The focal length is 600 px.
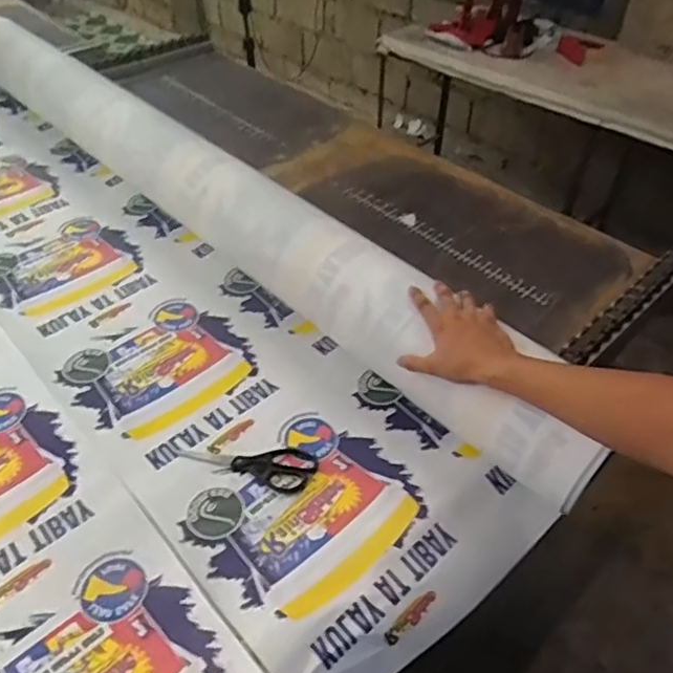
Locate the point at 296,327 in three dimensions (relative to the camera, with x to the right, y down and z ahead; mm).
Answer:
(-69, -15, 1021)

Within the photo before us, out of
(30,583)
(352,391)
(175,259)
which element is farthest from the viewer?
(175,259)

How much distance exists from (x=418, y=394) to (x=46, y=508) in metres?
0.514

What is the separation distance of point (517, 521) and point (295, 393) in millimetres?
369

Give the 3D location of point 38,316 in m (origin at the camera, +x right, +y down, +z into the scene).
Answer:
(-0.524, -0.036, 1.044)

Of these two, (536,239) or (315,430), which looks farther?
(536,239)

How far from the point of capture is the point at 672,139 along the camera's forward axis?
168.0cm

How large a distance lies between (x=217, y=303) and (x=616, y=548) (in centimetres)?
111.9

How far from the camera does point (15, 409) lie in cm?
89.1

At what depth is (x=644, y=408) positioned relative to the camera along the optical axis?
510 mm

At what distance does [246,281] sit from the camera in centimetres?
109.9

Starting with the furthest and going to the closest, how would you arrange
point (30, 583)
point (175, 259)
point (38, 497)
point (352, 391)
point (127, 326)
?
point (175, 259), point (127, 326), point (352, 391), point (38, 497), point (30, 583)

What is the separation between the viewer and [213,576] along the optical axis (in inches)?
28.12

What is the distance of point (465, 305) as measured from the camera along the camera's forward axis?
0.790 m

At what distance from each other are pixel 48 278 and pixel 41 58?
2.400 feet

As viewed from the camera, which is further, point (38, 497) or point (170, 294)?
point (170, 294)

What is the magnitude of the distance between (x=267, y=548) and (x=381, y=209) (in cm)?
82.2

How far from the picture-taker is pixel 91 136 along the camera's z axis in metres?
1.339

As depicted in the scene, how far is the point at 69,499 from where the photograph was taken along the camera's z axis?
2.598 feet

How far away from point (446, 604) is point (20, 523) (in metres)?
0.543

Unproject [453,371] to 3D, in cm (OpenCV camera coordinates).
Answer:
(14.2, 4.3, 72.7)

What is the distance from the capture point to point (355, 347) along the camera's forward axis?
2.884 ft

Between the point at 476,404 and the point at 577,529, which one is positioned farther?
the point at 577,529
